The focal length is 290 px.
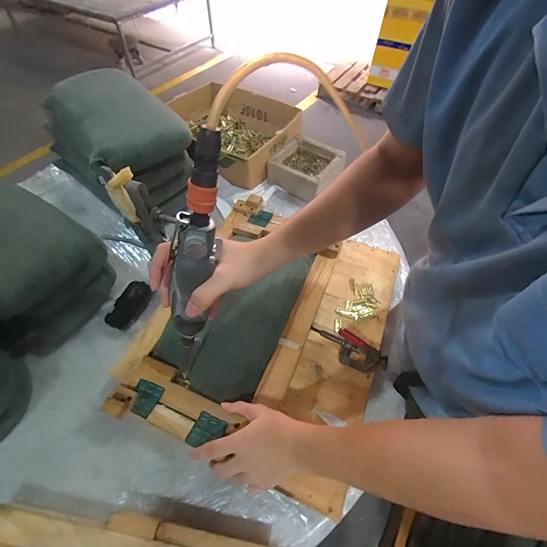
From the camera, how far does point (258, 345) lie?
0.52 m

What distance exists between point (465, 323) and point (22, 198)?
0.79 m

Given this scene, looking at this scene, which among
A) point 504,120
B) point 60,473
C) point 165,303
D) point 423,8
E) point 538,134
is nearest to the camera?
point 538,134

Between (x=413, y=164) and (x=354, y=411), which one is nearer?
(x=413, y=164)

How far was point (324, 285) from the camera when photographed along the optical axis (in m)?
0.61

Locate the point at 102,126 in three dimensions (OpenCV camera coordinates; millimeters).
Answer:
(-370, -318, 636)

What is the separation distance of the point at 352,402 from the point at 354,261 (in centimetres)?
31.0

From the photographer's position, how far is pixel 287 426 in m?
0.40

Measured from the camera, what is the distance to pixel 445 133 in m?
0.28

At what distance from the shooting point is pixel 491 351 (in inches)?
9.72

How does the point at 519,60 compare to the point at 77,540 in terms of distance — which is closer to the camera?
the point at 519,60

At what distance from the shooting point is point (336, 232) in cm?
39.4

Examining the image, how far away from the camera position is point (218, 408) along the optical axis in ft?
1.51

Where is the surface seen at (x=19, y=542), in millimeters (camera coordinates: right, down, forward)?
(-337, 358, 382)

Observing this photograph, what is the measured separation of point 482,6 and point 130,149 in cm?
59.1

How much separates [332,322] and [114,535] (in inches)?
18.74

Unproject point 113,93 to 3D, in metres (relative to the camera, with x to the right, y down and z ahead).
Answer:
(-0.372, -0.418, 0.686)

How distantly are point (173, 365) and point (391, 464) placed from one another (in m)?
0.37

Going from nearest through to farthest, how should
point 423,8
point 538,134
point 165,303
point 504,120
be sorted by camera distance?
1. point 538,134
2. point 504,120
3. point 165,303
4. point 423,8

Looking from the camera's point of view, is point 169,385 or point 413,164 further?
point 169,385

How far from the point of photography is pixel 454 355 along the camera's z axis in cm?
30.4

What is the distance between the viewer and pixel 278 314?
552 mm

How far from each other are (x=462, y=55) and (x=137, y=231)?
1.579 ft
